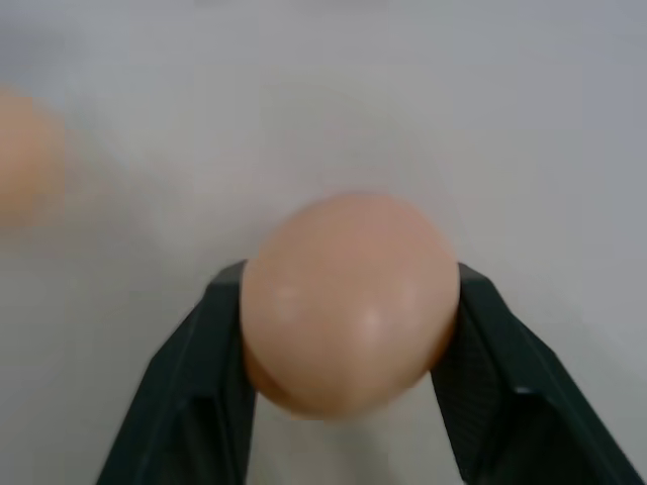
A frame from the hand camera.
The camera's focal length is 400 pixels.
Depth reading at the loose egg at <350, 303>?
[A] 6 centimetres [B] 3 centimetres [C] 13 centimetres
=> A
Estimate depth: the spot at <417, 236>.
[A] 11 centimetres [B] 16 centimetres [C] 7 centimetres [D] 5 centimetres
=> C
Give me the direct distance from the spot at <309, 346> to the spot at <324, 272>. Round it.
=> 1 centimetre
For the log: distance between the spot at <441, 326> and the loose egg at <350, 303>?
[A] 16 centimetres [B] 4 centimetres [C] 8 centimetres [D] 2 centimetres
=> D
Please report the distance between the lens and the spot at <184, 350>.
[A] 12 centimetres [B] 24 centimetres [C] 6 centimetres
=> C
